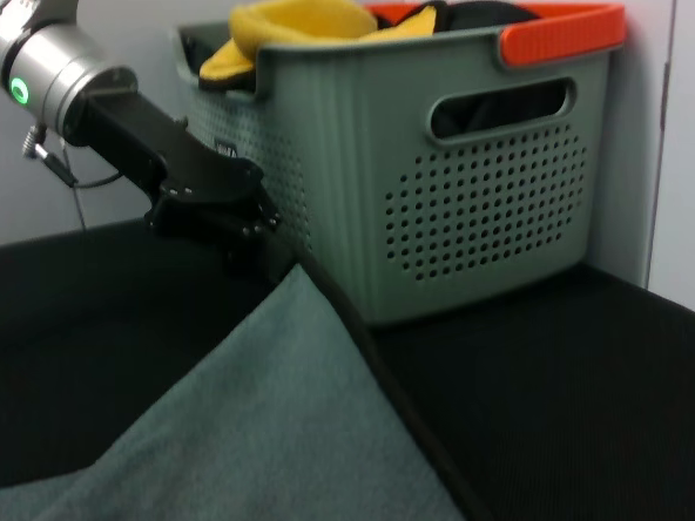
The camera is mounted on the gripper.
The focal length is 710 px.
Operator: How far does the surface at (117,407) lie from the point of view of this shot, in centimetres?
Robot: 42.1cm.
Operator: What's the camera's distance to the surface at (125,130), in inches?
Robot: 17.0in.
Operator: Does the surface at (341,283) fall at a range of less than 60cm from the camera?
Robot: Yes.
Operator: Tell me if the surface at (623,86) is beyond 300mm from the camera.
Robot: Yes.
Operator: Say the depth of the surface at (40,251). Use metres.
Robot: 0.666m.
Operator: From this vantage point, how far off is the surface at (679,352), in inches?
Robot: 17.6in.
